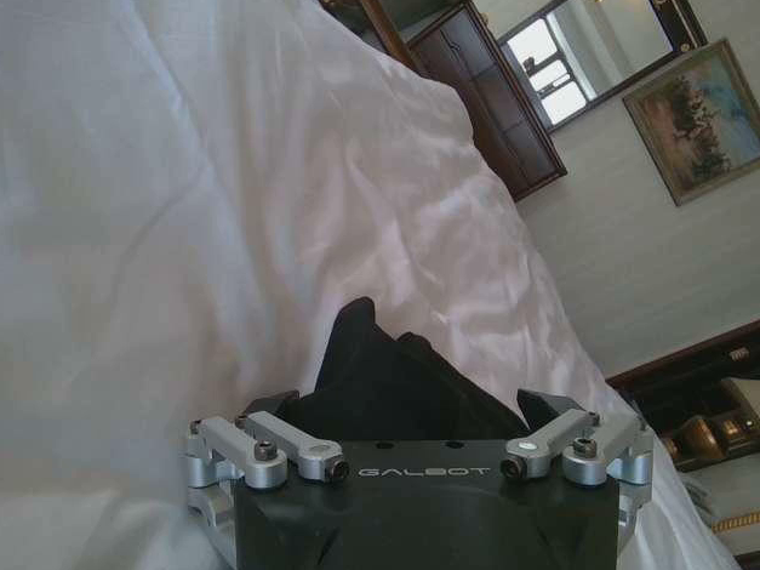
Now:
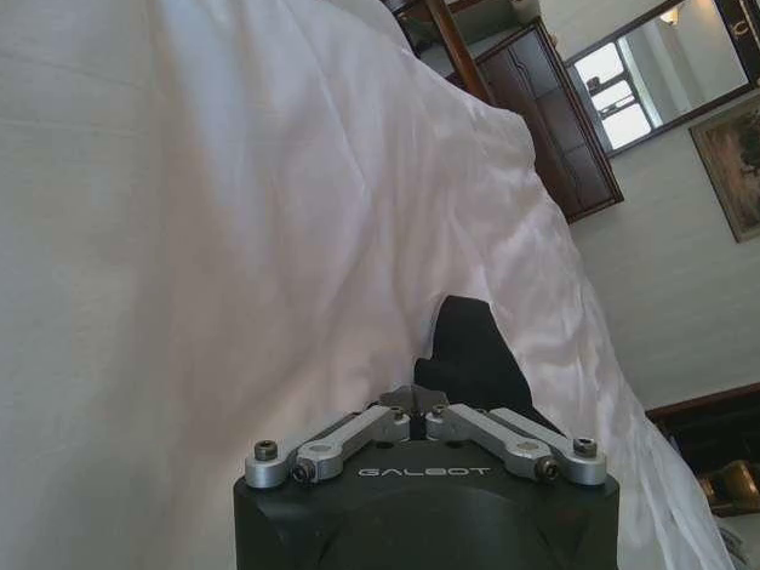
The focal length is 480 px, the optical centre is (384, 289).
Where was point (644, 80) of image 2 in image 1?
[576, 57]
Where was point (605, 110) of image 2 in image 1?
[543, 90]
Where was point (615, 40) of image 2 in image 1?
[543, 17]
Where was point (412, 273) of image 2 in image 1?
[281, 222]
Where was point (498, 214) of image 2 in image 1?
[423, 176]
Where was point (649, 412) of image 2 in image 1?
[610, 380]
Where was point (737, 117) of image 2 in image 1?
[666, 84]
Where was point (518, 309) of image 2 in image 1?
[450, 276]
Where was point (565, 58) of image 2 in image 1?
[497, 37]
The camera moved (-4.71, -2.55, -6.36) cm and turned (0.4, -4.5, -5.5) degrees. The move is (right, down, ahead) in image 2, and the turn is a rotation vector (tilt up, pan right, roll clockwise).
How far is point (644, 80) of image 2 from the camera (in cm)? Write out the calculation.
Same point in image 1: (576, 57)
Lens distortion: small
With the camera's turn undone = (576, 57) rotated by (-0.4, 4.5, 5.5) degrees = (643, 74)
Parallax in y = 74 - 80 = -6 px, too small to triangulate
Depth ≈ 289.6 cm
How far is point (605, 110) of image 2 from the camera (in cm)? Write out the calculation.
Same point in image 1: (543, 90)
Lens distortion: small
With the camera's turn undone = (543, 90) rotated by (-0.4, 4.5, 5.5) degrees = (604, 106)
Parallax in y = 106 - 110 = -4 px, too small to triangulate
Depth ≈ 301.1 cm
